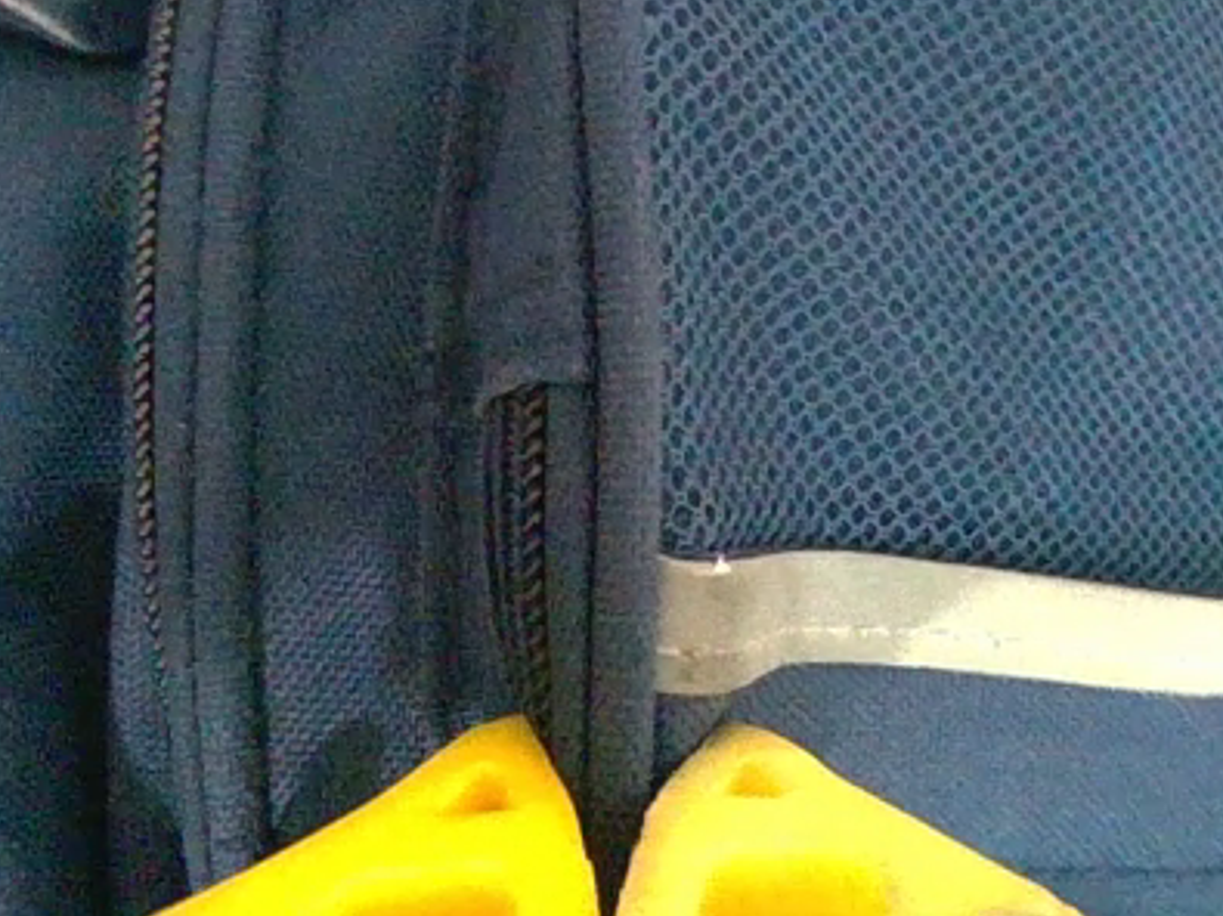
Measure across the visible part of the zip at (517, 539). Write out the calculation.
Physical size ≈ 2.4 cm
Endpoints: (516, 394), (520, 710)
Size in the image = √((520 − 516)² + (710 − 394)²) = 316 px
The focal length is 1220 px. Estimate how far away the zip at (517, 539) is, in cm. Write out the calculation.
Distance = focal length × physical size / size in the image = 1220 × 2.4 / 316 = 9.3 cm
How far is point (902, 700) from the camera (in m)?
0.107
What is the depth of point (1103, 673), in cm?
12.0
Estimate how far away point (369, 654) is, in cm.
10.6
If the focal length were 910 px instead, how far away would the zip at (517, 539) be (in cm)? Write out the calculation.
Distance = focal length × physical size / size in the image = 910 × 2.4 / 316 = 6.9 cm
